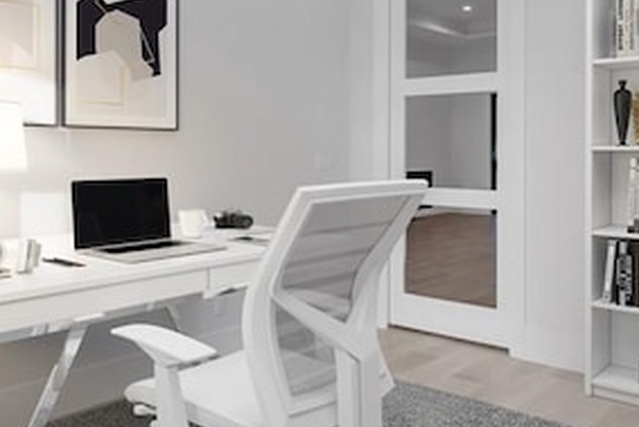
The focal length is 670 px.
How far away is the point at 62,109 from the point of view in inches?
109

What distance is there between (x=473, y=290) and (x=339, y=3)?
195cm

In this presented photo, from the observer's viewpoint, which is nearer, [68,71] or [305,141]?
[68,71]

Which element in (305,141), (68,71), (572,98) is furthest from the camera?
(305,141)

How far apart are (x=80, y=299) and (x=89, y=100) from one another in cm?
120

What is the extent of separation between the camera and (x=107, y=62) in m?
2.89

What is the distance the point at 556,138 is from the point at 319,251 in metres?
2.23

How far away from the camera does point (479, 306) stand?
3878mm

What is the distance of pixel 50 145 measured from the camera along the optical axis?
9.09 feet

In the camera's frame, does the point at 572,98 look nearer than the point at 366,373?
No

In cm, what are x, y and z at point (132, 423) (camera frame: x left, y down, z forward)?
(76, 83, 282)

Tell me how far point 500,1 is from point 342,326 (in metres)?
2.59

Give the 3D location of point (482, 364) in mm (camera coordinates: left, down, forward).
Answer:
(-847, 769, 3575)

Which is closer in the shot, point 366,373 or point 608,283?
point 366,373

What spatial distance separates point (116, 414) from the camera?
2.92 meters

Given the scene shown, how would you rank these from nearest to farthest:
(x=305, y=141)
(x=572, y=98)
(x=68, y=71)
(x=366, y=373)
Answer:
(x=366, y=373)
(x=68, y=71)
(x=572, y=98)
(x=305, y=141)

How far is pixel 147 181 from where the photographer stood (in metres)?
2.62

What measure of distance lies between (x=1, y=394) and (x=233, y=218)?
1.13 meters

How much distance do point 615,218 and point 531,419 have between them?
108cm

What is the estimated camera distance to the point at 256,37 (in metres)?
3.61

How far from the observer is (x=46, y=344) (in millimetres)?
2850

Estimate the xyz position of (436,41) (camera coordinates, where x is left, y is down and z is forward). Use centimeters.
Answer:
(-71, -104, 393)

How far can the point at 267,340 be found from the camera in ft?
5.29
